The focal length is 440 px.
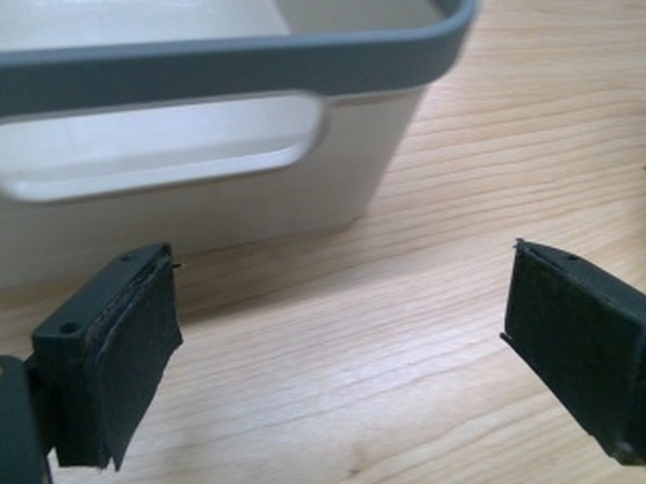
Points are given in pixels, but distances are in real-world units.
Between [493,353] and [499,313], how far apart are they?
0.018 meters

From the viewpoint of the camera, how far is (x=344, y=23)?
198 mm

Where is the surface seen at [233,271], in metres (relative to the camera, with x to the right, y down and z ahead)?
(-0.035, 0.011, 0.167)

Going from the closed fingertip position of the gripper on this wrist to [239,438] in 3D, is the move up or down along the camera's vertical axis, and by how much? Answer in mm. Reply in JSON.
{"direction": "down", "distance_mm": 52}

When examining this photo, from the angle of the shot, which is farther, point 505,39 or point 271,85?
point 505,39

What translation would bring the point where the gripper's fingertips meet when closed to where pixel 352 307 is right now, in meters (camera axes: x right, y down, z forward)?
(0.008, 0.017, 0.052)

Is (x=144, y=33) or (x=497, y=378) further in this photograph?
(x=144, y=33)

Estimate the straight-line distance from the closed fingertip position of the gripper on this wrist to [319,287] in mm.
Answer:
56

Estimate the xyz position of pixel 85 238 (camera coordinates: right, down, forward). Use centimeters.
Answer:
(-7.2, -0.1, 12.9)

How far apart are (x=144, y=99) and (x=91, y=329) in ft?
0.170

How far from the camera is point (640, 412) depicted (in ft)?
0.226

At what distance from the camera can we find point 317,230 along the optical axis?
18.1cm

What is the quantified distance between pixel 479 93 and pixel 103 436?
0.872ft

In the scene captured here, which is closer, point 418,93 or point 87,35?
point 418,93

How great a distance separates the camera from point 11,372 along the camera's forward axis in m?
0.058

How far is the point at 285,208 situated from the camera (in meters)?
0.157

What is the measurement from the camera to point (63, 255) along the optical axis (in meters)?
0.133

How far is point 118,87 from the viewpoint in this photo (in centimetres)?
8.7

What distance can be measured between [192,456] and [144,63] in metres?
0.108

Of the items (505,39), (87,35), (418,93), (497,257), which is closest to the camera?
(418,93)

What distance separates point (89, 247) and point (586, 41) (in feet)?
1.183

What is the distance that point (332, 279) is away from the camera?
0.563ft

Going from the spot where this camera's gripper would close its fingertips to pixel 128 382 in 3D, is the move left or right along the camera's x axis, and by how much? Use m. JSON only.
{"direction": "left", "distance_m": 0.036}

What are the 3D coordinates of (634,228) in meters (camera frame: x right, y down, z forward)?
(0.147, -0.006, 0.215)

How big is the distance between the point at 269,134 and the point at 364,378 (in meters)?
0.127

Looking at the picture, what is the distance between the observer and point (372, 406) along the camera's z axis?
0.145 metres

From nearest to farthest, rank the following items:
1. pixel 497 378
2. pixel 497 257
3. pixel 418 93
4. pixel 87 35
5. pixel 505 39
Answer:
1. pixel 418 93
2. pixel 497 378
3. pixel 497 257
4. pixel 87 35
5. pixel 505 39
